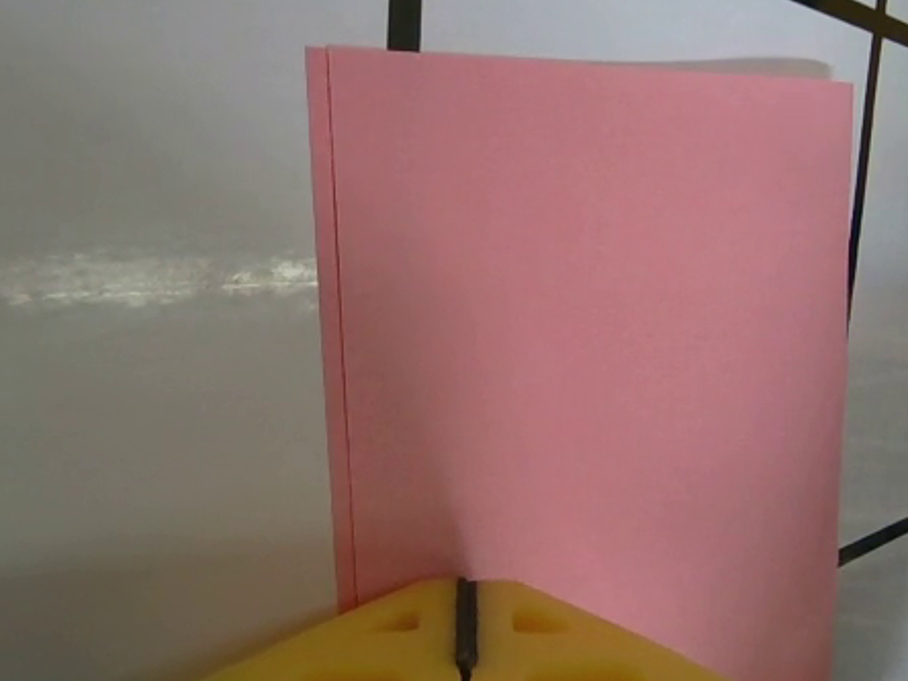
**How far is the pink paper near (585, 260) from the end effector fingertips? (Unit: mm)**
46 mm

